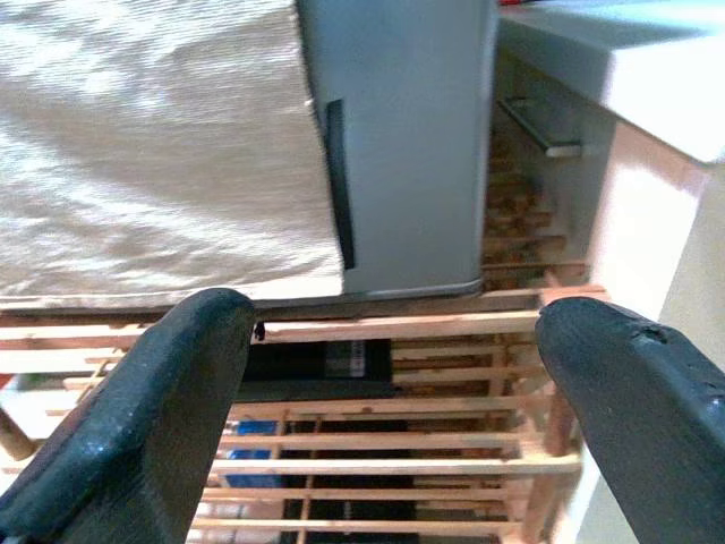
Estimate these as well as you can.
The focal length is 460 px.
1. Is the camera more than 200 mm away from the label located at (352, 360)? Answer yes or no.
yes
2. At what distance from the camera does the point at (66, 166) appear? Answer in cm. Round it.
28
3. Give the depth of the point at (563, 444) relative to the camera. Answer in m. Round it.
0.41
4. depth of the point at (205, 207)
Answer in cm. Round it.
29
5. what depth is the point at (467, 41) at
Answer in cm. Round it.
24
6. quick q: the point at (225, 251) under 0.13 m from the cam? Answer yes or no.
no
